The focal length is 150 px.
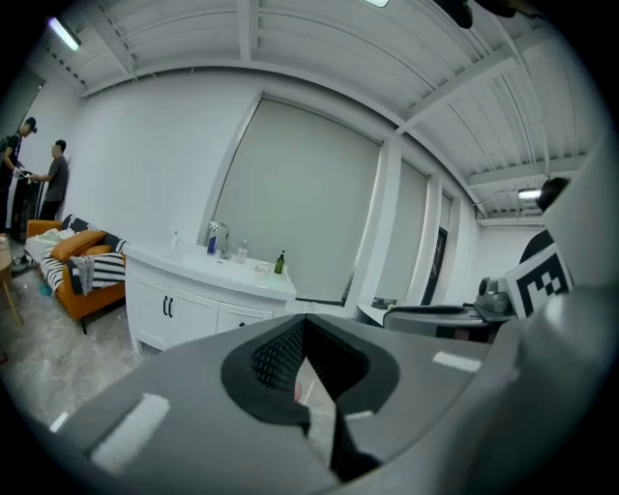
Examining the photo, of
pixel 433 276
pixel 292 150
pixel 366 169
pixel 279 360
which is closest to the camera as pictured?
pixel 279 360

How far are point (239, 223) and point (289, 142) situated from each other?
0.982 meters

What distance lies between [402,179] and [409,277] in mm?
1420

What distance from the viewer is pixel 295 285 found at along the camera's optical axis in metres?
1.450

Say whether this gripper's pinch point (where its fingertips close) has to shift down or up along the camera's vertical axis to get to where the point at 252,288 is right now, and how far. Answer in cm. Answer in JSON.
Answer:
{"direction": "down", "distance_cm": 16.1}

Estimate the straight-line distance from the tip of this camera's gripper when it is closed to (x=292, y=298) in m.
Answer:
0.654

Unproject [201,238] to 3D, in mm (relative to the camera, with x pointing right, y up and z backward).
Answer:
(-877, 53, -1084)

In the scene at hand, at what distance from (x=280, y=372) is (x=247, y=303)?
0.726m

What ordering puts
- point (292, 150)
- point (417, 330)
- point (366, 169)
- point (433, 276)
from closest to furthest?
point (417, 330), point (292, 150), point (366, 169), point (433, 276)

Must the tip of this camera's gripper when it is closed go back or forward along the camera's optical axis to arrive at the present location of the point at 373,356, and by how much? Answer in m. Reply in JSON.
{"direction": "back", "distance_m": 0.060}

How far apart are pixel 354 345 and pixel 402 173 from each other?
2393 millimetres

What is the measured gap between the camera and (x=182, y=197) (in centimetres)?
97.4

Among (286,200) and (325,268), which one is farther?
(325,268)

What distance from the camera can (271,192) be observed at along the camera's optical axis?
4.353ft

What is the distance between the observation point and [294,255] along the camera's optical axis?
4.677 feet

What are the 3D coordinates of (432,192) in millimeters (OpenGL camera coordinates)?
(2001, 816, -1799)

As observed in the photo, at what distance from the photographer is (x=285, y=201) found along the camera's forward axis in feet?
4.488

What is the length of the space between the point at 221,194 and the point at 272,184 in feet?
1.587

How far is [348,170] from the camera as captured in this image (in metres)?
1.526

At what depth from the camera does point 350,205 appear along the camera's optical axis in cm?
155.7

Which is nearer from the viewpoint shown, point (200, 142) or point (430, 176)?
point (200, 142)

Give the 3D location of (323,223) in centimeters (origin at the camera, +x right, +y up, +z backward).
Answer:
(18.5, 21.5, -148.5)

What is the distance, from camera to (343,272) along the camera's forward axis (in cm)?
159.3

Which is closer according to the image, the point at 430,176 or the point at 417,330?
the point at 417,330

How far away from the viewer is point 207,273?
2.025ft

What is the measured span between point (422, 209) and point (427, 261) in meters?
0.792

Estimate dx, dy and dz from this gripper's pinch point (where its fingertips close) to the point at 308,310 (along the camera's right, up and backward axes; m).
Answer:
(0.016, -0.588, -1.227)
